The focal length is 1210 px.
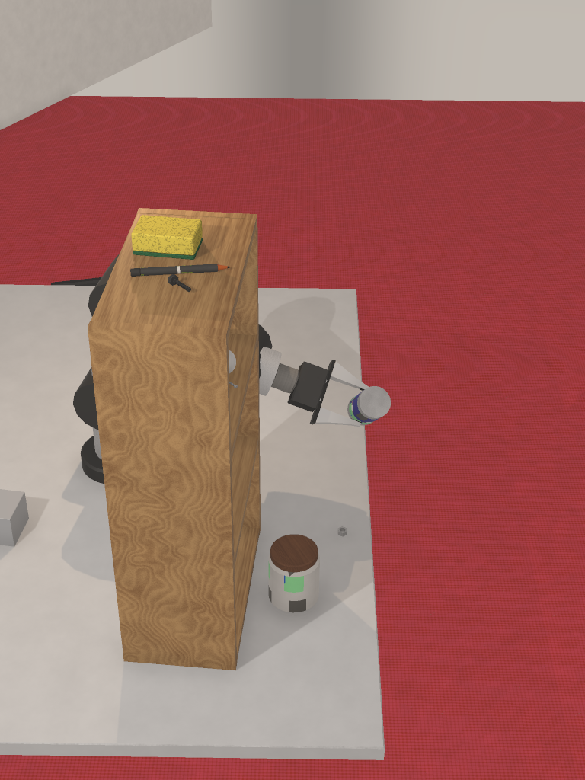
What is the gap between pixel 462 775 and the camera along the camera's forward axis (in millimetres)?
2854

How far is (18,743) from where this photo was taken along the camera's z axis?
1.788 metres

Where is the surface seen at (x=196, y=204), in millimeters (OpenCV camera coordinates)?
(-412, -799, 5201)

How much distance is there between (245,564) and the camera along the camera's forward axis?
2.074 m

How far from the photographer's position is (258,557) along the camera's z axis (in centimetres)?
211.0

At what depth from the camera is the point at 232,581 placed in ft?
5.865

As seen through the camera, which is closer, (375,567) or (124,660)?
(124,660)

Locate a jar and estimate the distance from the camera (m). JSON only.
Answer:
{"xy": [293, 573], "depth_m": 1.948}

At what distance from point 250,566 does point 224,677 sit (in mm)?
235

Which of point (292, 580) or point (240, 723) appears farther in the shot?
point (292, 580)

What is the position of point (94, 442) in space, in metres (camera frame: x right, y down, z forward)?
(-0.380, 0.101, 2.309)

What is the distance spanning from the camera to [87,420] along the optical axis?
2.193 metres

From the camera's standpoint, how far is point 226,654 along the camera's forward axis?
1.883 m

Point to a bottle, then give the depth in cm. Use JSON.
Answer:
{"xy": [369, 405], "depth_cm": 204.6}

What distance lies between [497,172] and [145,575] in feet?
13.311

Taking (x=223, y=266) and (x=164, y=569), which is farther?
(x=164, y=569)

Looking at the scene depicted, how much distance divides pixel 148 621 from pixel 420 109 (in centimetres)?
463.5

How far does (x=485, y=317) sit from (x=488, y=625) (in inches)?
61.12

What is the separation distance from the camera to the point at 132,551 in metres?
1.771
